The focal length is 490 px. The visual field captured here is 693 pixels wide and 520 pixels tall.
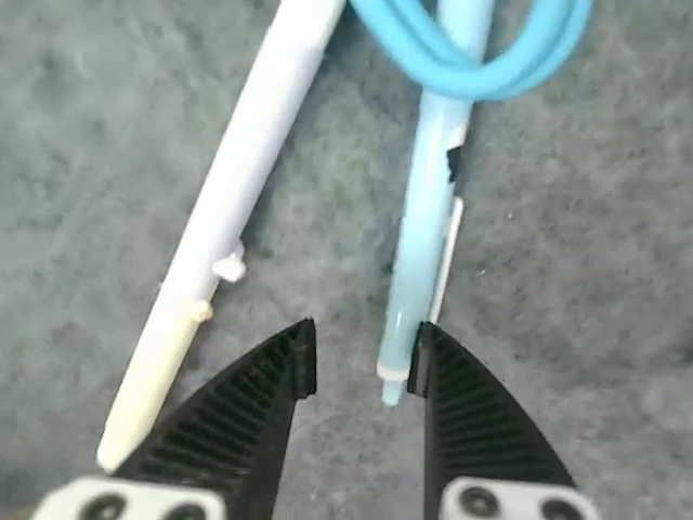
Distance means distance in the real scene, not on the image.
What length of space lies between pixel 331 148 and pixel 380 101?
0.050ft

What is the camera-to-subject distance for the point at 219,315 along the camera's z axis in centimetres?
13.1

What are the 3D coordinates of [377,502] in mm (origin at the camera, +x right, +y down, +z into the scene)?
(7, 78, 158)

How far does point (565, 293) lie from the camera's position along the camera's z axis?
129 millimetres

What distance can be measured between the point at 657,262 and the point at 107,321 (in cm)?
14.5

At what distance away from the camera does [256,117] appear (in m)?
0.101

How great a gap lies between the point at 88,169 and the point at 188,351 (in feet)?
0.175

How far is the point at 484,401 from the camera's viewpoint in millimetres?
98

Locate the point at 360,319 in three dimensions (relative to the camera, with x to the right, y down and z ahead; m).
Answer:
(0.001, 0.016, 0.131)

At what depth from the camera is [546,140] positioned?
0.374ft

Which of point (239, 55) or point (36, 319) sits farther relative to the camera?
point (36, 319)

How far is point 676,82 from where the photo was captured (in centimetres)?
10.9

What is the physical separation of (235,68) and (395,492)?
132mm

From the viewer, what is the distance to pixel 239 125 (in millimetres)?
103

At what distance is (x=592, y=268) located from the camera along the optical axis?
0.127m

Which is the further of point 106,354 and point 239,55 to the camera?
point 106,354
